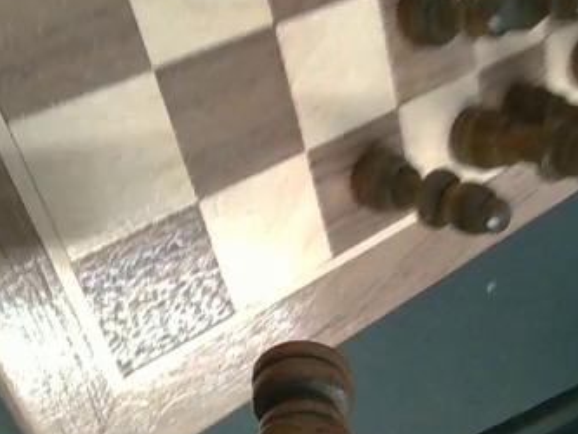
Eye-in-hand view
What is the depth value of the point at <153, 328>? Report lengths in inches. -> 6.0 in.
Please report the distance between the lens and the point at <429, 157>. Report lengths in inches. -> 7.5 in.
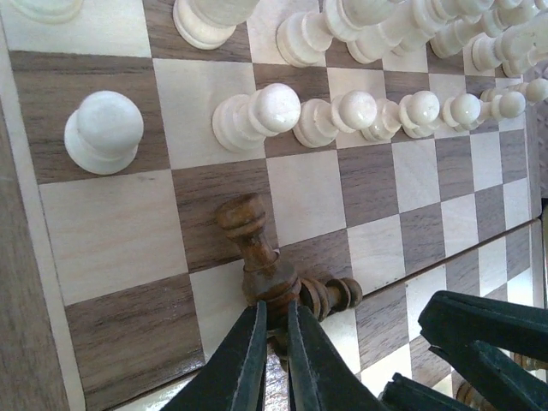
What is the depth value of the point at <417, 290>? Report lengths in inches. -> 5.9 in.
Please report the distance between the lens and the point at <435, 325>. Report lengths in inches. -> 3.8 in.
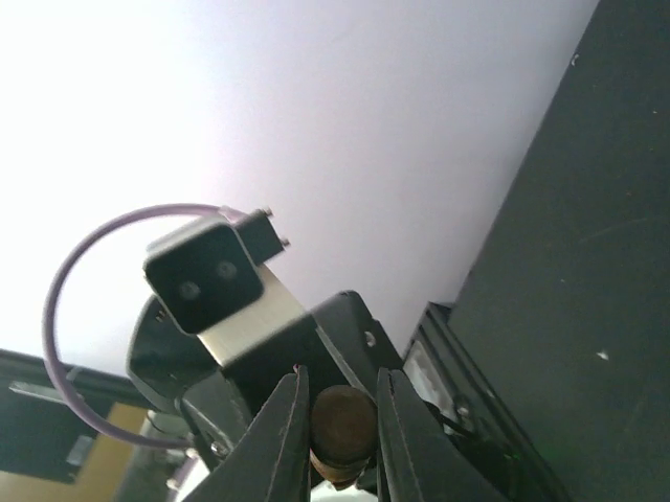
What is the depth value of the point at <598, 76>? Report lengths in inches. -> 17.6 in.
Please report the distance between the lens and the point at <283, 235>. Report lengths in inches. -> 24.8 in.
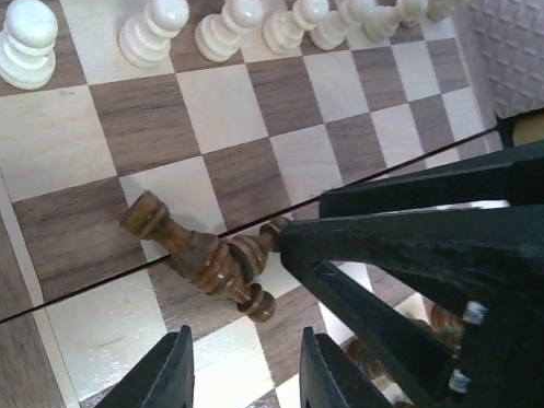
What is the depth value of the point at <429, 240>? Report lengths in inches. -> 3.8 in.
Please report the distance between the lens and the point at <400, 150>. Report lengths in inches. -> 8.3 in.
